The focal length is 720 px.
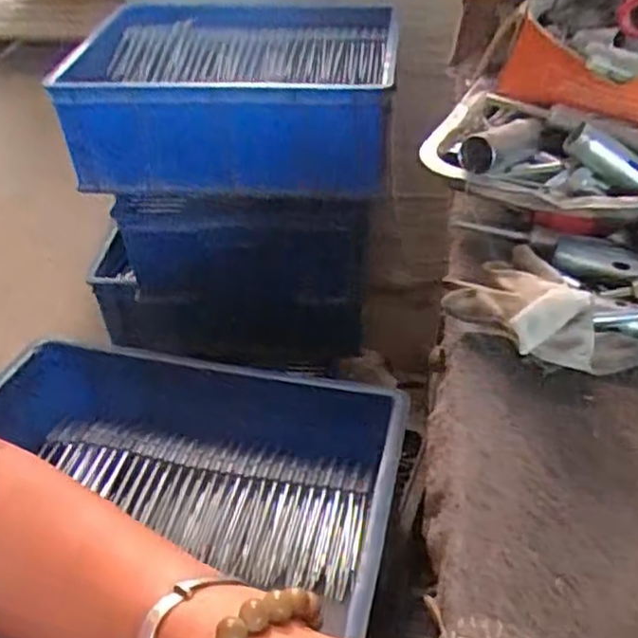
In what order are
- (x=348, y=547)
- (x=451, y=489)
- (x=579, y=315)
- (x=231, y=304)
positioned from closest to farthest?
1. (x=451, y=489)
2. (x=579, y=315)
3. (x=348, y=547)
4. (x=231, y=304)

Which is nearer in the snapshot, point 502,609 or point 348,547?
point 502,609

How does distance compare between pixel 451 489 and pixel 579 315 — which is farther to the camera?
pixel 579 315

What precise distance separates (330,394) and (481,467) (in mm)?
334

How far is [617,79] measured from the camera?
1.685 feet

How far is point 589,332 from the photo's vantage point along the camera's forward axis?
0.44m

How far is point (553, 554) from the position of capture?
0.36 metres

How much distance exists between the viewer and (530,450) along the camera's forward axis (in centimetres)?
40.3

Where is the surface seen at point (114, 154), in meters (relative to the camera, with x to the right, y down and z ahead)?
(-0.244, -0.196, 0.854)

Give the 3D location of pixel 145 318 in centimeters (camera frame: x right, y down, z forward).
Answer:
(-25.6, -0.1, 105.1)

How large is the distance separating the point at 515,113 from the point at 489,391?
26.0 cm

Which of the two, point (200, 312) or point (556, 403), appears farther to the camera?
point (200, 312)

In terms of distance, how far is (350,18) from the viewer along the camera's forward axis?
0.96m

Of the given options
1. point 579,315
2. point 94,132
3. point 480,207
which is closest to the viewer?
point 579,315

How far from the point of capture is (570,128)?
552mm

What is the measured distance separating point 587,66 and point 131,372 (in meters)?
0.51

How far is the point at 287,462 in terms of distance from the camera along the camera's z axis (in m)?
0.73

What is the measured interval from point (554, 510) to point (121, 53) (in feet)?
2.78

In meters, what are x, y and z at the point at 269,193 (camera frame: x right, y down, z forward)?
(-0.062, -0.156, 0.898)

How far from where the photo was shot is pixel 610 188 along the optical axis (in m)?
0.52

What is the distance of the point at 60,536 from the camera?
0.34 meters

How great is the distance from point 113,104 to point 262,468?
451 millimetres

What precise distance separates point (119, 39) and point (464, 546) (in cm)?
87.3
